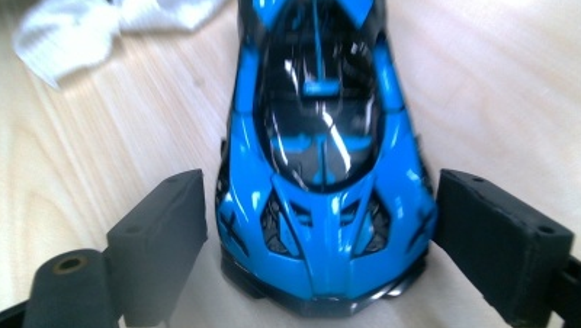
From the viewpoint of this photo, the spot at [389, 99] is 0.113 m away.
Judging by eye, the spot at [458, 141] is 0.132 m from the camera.
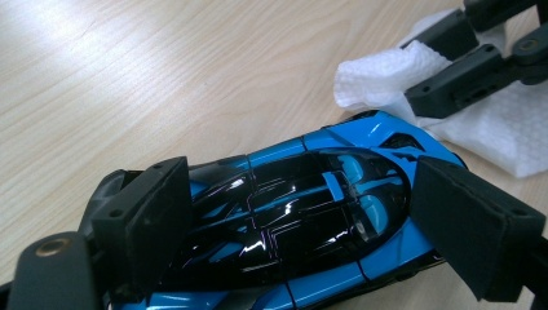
From the viewpoint of this photo, the spot at [48, 146] is 0.160 m away.
Judging by eye, the spot at [387, 105] is 0.136 m from the camera.
